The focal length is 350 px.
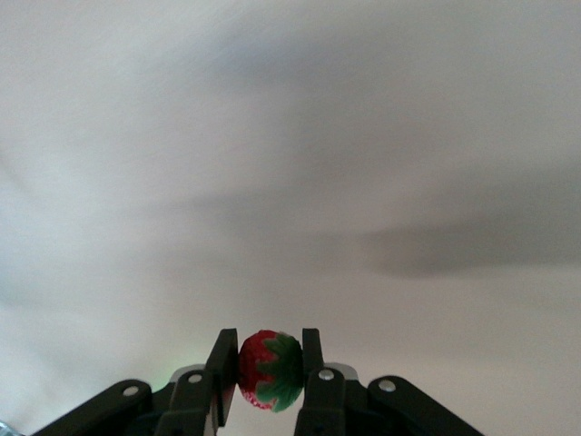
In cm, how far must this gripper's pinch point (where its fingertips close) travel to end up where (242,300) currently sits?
12.9

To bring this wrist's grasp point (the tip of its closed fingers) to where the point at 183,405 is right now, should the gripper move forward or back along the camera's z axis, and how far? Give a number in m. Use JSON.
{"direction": "back", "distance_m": 0.063}

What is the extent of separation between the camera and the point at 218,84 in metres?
0.191

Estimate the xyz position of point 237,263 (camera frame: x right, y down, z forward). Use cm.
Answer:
(-4.2, 3.4, 26.7)

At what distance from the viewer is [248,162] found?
0.694 ft

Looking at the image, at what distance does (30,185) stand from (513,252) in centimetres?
37.3

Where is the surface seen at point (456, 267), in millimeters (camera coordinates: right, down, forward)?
(94, 28, 201)

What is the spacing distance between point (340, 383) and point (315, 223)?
118 mm

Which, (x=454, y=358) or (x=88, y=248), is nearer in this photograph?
(x=454, y=358)

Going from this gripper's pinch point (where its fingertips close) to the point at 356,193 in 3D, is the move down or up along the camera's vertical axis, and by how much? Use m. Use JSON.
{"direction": "up", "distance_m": 0.075}

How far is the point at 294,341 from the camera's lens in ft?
0.497

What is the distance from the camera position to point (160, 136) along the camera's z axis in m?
0.225

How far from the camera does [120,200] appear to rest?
0.274 meters

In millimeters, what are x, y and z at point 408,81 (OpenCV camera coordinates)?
(52, -62, 157)

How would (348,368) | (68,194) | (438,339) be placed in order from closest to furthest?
1. (348,368)
2. (438,339)
3. (68,194)

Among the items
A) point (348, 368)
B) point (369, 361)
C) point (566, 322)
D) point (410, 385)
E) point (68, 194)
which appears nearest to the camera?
point (410, 385)

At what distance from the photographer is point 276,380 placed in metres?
0.138

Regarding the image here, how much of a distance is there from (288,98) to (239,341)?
22.5 cm

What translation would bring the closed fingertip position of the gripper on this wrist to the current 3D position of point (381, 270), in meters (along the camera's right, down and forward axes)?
(0.067, -0.028, 0.058)

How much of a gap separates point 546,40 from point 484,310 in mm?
146

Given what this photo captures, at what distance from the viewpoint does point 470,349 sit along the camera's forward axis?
0.756 ft

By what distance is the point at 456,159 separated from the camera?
0.551 ft

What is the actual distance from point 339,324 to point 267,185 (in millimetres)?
121

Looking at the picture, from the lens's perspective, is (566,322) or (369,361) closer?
(566,322)

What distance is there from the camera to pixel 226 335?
151 millimetres

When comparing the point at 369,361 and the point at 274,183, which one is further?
the point at 369,361

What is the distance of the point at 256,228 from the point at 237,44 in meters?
0.114
